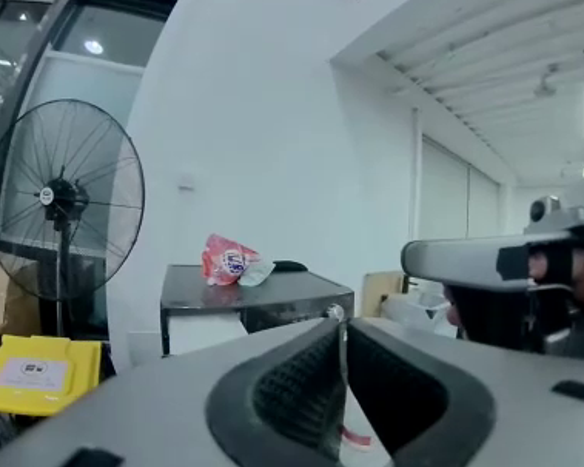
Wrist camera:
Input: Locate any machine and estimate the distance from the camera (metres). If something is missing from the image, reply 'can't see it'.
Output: [247, 295], 0.73 meters
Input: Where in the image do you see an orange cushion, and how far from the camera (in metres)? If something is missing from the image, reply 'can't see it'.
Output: can't see it
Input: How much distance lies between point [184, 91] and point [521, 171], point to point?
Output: Roughly 5.43 meters.
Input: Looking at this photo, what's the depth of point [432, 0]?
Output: Roughly 0.77 meters.
